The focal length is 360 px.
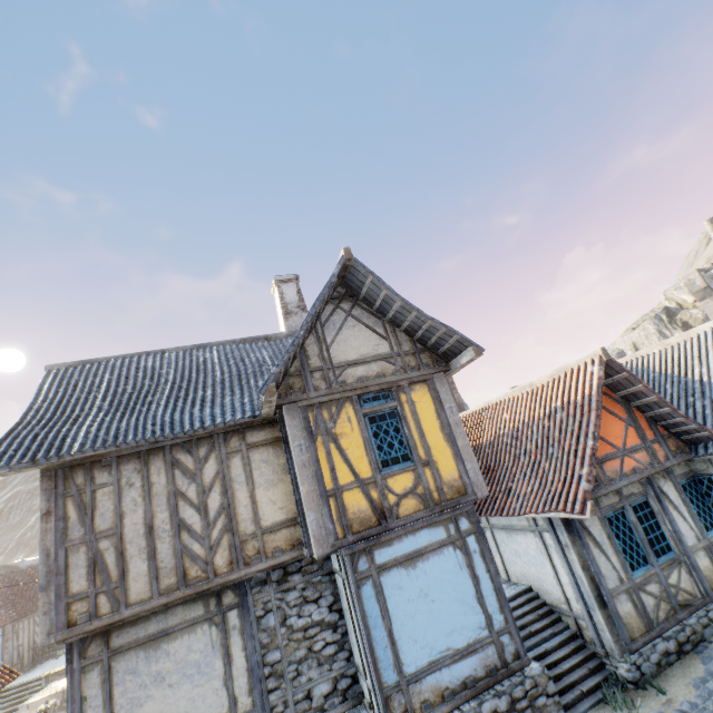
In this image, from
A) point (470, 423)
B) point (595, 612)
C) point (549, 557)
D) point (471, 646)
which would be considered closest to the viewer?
point (471, 646)

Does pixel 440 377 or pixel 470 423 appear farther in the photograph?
pixel 470 423

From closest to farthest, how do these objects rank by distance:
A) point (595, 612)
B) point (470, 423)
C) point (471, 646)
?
point (471, 646)
point (595, 612)
point (470, 423)

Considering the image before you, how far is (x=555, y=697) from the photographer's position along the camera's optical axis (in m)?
6.50

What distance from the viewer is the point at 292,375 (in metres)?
7.91

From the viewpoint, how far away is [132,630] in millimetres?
6754

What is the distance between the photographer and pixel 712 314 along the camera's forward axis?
34531mm

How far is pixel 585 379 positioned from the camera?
8609mm

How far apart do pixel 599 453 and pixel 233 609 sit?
8726mm

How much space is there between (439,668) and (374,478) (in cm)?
343

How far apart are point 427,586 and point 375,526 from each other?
1.46 metres

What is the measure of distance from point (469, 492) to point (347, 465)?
2.84 m

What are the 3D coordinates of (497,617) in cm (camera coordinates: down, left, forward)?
(515, -278, 703)

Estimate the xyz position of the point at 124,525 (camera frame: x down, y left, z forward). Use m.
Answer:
(3.25, 4.47, 6.86)

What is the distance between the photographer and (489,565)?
734 centimetres

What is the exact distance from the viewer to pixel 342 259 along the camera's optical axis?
26.6 feet

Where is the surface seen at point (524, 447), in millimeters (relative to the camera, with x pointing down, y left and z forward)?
(2459, -4541, 9656)

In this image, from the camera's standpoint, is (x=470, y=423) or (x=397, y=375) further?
(x=470, y=423)

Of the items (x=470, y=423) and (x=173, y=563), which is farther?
(x=470, y=423)

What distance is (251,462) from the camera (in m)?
7.87

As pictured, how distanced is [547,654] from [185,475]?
861cm

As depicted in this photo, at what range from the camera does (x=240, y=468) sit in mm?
7766

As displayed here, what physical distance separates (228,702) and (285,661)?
45.3 inches
